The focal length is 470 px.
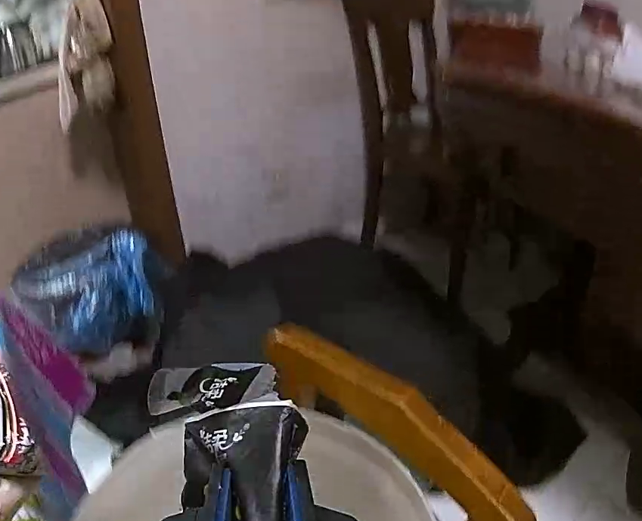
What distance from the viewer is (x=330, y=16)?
1288 millimetres

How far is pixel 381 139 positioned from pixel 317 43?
38.8 centimetres

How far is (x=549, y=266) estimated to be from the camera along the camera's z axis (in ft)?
4.708

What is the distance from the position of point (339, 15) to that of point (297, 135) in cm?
41.9

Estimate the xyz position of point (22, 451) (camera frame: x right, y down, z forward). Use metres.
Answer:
(-0.126, 0.076, 0.154)

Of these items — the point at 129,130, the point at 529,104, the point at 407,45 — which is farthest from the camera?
the point at 407,45

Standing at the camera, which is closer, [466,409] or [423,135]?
[466,409]

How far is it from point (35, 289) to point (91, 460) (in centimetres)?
43.3

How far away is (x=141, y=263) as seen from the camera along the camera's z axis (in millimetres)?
1060

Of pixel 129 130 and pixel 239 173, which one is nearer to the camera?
pixel 129 130

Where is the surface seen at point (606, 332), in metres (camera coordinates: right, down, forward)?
(0.644, 0.123, 0.896)

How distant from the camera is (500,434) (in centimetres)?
89.1

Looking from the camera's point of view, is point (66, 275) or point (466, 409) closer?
point (466, 409)

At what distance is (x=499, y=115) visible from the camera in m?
0.502

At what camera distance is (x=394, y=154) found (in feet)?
4.691

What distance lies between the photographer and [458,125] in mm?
560

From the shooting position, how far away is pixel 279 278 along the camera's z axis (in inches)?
48.44

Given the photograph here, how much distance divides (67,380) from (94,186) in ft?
2.687

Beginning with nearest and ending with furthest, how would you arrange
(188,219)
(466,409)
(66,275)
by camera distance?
(466,409) < (66,275) < (188,219)

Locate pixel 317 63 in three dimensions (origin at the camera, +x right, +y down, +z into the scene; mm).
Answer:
(5, -605, 1329)

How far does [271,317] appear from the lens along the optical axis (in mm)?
1015

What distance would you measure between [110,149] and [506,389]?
1.292 m

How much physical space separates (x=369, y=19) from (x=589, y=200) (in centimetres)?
104.2
